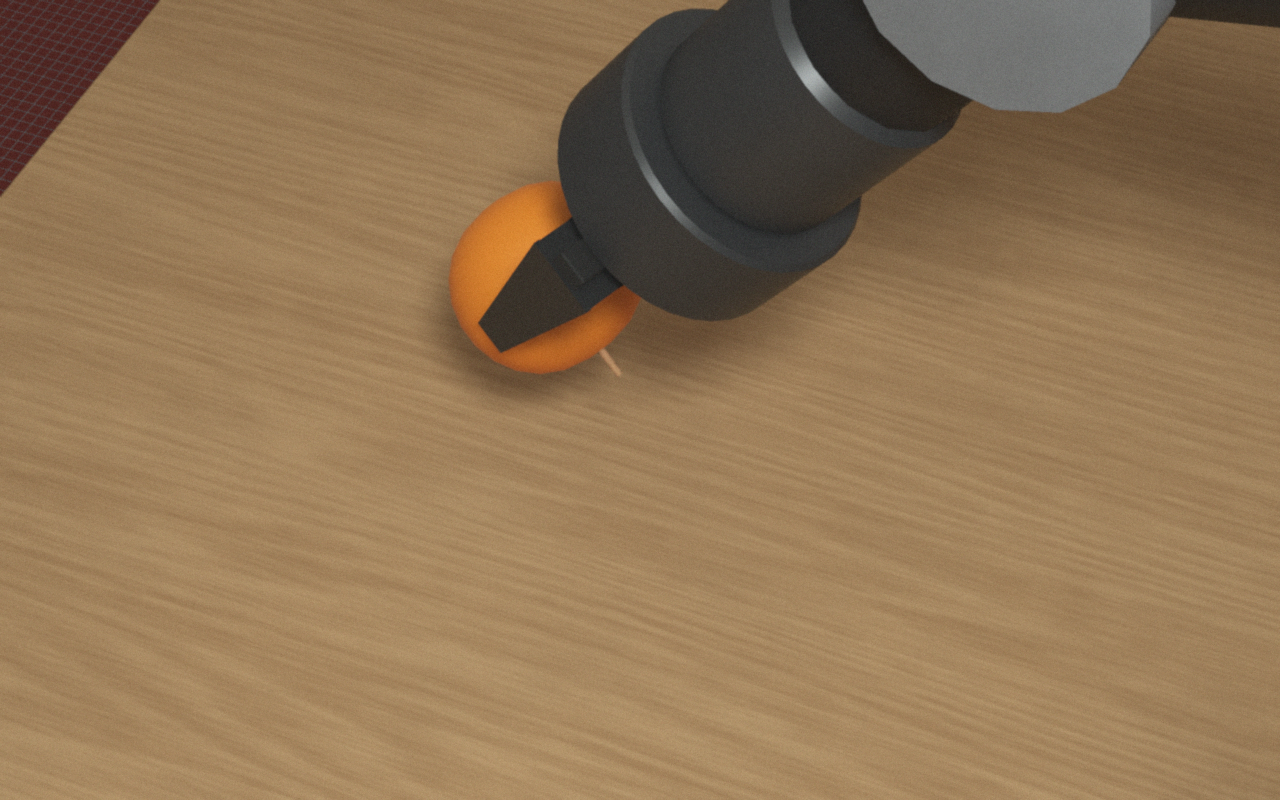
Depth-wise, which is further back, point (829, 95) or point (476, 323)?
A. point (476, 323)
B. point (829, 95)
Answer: A
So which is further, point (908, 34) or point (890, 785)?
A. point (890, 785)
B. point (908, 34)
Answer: A
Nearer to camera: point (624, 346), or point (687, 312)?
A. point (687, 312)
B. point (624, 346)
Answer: A
